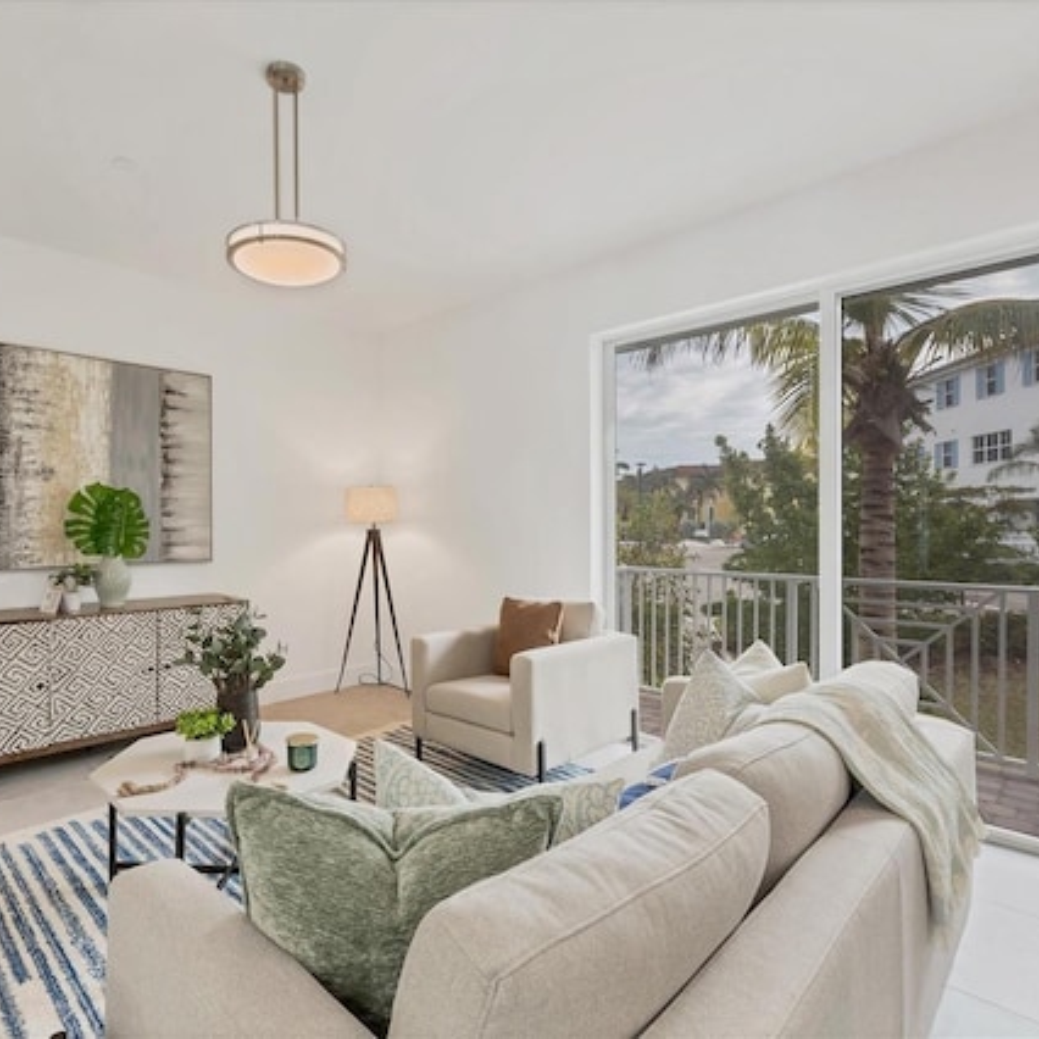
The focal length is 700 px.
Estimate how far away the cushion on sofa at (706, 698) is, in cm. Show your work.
Endpoints: (712, 651), (659, 762)
True span: about 31.9 cm
Span in pixels = sqrt((712 - 659)^2 + (762 - 651)^2) = 123 px
Distance = focal length * true span / span in pixels = 700 * 31.9 / 123 = 181.5 cm
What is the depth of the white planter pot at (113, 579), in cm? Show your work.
Endpoints: (112, 557), (112, 608)
True span: about 25.8 cm
Span in pixels = 608 - 557 = 51 px
Distance = focal length * true span / span in pixels = 700 * 25.8 / 51 = 354.1 cm
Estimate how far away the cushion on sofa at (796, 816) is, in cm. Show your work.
Endpoints: (688, 755), (776, 884)
True span: about 26.4 cm
Span in pixels = sqrt((776 - 688)^2 + (884 - 755)^2) = 156 px
Distance = focal length * true span / span in pixels = 700 * 26.4 / 156 = 118.5 cm
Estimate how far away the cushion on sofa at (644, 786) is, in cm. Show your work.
Endpoints: (617, 803), (678, 765)
True span: about 15.1 cm
Span in pixels = sqrt((678 - 617)^2 + (803 - 765)^2) = 72 px
Distance = focal length * true span / span in pixels = 700 * 15.1 / 72 = 146.8 cm
